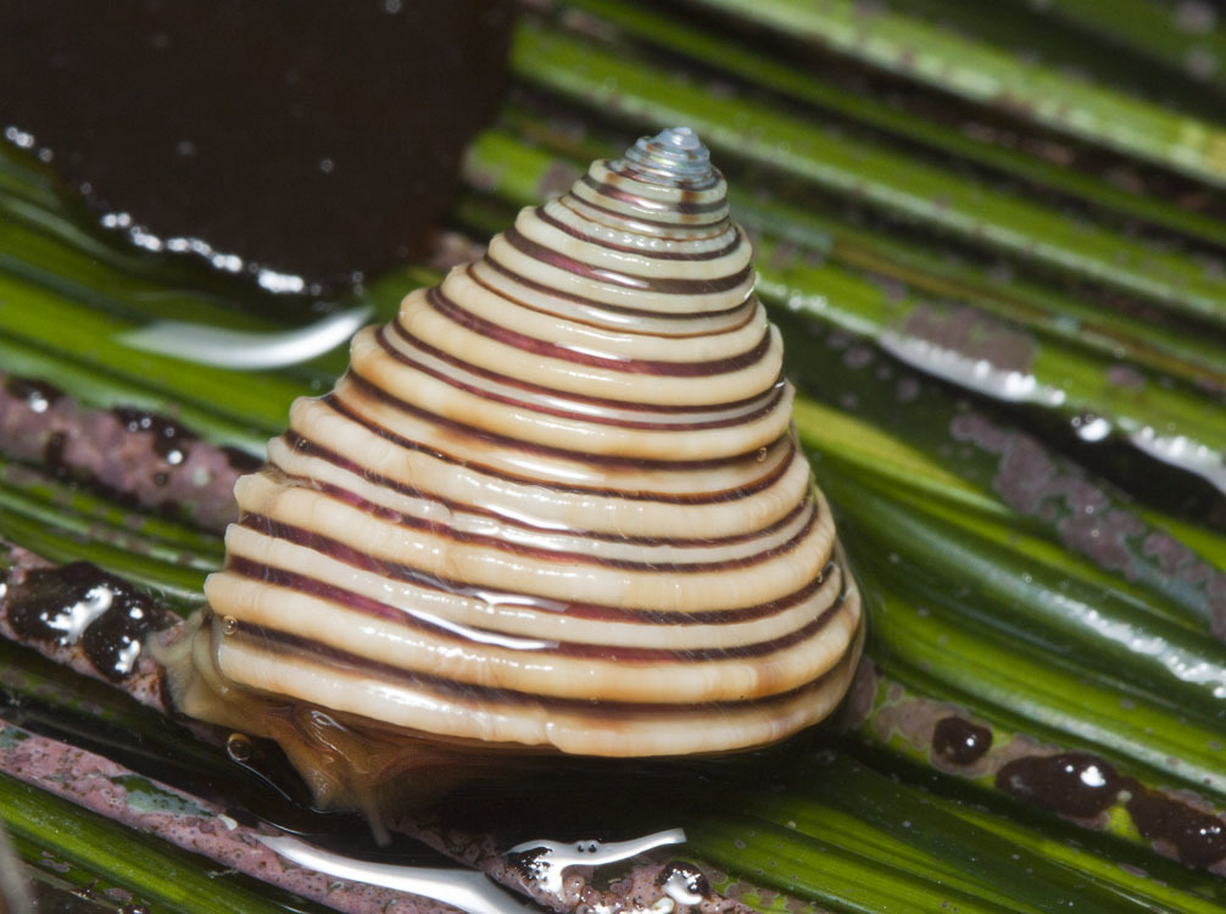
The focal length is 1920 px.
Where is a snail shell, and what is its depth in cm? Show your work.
Pixel: (544, 505)
Edges: (229, 725), (779, 344)
Span in the image = sqrt((779 - 229)^2 + (725 - 344)^2) = 669 px
Physical span: about 2.0 cm
Distance = focal length * physical span / span in the image = 1920 * 2.0 / 669 = 5.7 cm
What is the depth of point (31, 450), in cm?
6.9
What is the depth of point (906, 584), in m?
0.068
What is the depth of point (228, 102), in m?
0.076
